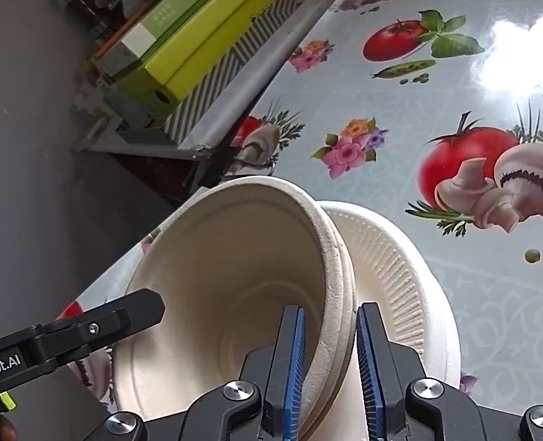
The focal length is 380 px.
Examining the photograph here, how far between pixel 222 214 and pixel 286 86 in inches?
9.69

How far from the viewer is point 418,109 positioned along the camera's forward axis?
0.250m

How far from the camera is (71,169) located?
3.240 feet

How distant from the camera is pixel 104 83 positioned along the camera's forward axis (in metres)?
0.875

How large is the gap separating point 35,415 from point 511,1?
136.8 cm

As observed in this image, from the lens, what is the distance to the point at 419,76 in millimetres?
269

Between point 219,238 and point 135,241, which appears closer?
point 219,238

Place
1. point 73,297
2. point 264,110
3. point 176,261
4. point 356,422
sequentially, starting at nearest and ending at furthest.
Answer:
point 356,422
point 176,261
point 264,110
point 73,297

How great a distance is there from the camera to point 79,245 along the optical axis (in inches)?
40.98

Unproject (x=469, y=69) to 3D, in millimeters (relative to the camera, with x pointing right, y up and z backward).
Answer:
(143, 113, -239)

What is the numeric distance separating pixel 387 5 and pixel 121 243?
1.012 m

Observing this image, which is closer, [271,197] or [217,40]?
[271,197]

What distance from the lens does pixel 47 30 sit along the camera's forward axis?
2.741 feet

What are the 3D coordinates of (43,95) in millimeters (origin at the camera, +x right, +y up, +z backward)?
(-644, 337, -885)

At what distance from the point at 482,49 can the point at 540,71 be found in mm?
58

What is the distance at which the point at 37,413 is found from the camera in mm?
881

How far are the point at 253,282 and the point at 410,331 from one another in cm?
8.2

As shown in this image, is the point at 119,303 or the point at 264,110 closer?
the point at 119,303

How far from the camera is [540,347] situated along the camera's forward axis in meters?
0.126

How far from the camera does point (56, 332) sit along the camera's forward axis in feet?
0.452

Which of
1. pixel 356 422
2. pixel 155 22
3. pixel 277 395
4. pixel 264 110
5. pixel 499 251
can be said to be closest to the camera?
pixel 277 395

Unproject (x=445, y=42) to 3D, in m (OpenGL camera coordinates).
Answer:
(0.143, 0.152, -0.272)

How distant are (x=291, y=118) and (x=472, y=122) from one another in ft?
0.574
